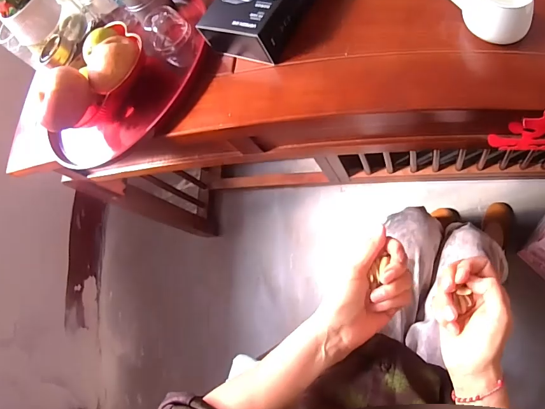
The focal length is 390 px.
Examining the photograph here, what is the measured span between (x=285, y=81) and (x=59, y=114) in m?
0.291

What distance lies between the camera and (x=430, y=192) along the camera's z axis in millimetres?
1040

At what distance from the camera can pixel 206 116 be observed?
48.0cm

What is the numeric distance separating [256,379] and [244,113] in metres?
0.303

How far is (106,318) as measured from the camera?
1305 millimetres

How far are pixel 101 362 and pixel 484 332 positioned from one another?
4.396 feet

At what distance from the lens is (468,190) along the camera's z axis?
3.252 ft

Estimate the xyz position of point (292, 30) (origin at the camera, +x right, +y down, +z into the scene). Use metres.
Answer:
(0.018, -0.223, 0.470)

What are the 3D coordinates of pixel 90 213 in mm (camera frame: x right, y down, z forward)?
(-687, 22, 1357)

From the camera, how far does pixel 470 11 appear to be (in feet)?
1.209

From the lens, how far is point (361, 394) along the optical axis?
35.1 cm

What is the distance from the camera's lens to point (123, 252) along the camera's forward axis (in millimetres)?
1354

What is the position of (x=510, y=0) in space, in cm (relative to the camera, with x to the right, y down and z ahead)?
(24.2, -22.9, 32.2)

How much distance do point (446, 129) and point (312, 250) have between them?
1.955 ft

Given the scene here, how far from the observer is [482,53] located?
37.9 cm

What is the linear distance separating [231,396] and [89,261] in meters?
1.147

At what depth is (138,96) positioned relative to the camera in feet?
1.861
